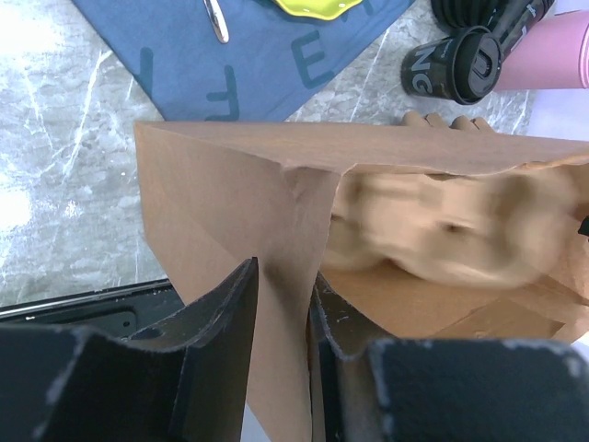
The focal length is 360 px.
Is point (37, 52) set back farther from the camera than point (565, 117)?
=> No.
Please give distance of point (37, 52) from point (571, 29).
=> Looks like 25.0 inches.
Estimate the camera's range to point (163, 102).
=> The depth is 13.4 inches.
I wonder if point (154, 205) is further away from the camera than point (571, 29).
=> No.
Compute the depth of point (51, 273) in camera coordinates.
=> Depth: 13.3 inches.
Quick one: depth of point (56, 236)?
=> Roughly 13.1 inches.
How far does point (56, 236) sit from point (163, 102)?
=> The distance is about 6.3 inches.
